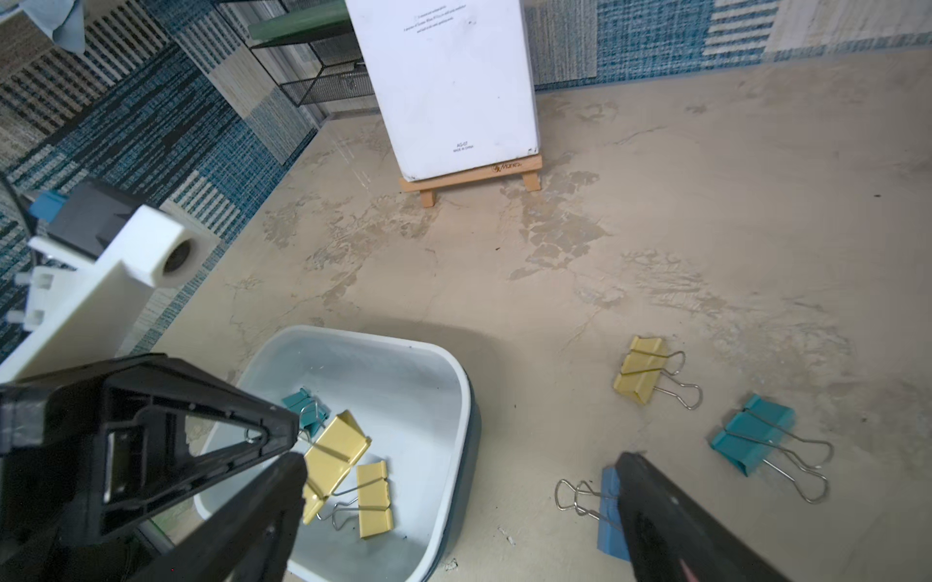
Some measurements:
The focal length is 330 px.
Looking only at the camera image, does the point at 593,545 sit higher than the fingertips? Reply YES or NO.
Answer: NO.
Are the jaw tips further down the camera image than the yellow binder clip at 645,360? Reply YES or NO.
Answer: YES.
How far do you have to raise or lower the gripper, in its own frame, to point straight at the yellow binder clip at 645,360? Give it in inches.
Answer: 3.4 in down.
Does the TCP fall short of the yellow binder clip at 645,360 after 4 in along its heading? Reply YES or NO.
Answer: YES.
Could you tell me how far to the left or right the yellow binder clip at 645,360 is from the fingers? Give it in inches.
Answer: 6.1 in to the right.
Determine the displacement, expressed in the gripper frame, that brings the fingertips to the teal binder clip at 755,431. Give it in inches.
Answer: 8.2 in to the right, 4.0 in down, 4.1 in forward.
